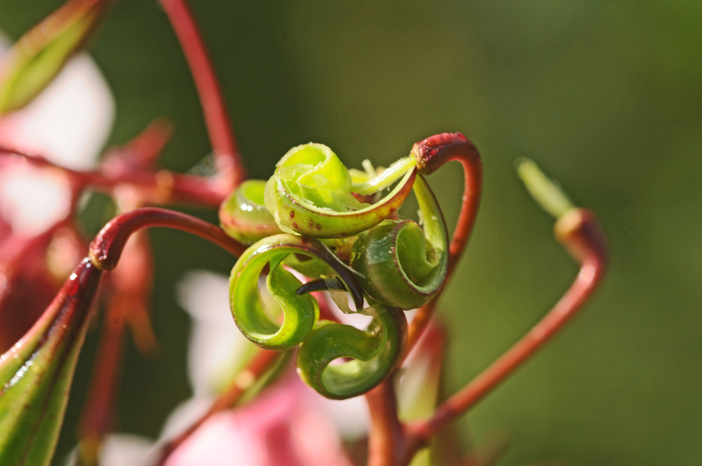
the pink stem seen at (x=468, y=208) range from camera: 66 mm
